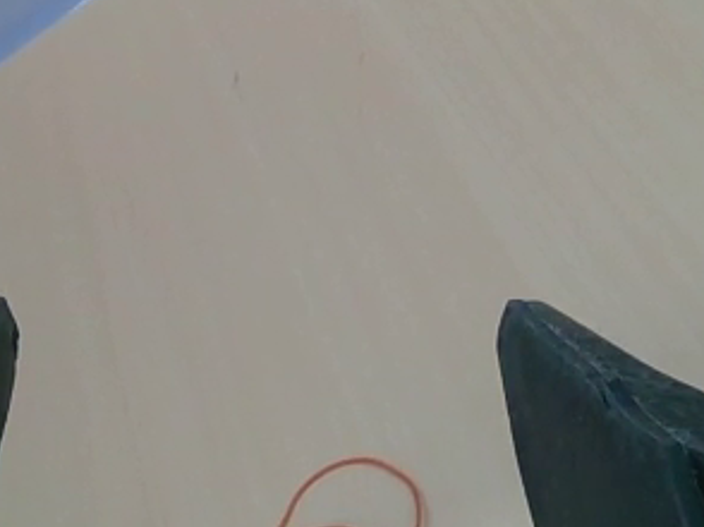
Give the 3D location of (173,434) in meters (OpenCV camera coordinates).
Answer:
(-0.084, 0.080, 0.440)

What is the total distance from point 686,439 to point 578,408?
26 millimetres

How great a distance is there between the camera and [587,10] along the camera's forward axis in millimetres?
447

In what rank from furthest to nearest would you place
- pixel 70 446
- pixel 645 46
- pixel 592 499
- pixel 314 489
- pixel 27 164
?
pixel 27 164
pixel 70 446
pixel 645 46
pixel 314 489
pixel 592 499

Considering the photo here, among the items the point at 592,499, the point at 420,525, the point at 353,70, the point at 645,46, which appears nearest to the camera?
the point at 592,499

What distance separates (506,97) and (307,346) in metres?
0.15

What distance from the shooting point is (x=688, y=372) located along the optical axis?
1.163ft

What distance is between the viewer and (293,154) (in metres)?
0.49

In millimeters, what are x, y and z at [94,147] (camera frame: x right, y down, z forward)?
(-157, -71, 559)

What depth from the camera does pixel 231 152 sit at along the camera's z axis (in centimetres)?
50.6

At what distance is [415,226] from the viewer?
43.3 centimetres

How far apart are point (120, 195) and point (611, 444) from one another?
458mm

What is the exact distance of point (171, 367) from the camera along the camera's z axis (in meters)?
0.46

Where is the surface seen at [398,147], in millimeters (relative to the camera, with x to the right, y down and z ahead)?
(22, -57, 459)

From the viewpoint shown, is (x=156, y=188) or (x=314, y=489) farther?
(x=156, y=188)

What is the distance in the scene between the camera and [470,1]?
1.577ft

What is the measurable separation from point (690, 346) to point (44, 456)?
1.014 feet

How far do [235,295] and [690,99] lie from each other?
0.742 ft

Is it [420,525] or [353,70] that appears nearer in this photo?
[420,525]

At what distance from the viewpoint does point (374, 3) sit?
51.0cm

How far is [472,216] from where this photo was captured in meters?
0.42

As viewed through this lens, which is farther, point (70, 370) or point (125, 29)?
point (125, 29)

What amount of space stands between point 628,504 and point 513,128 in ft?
1.15
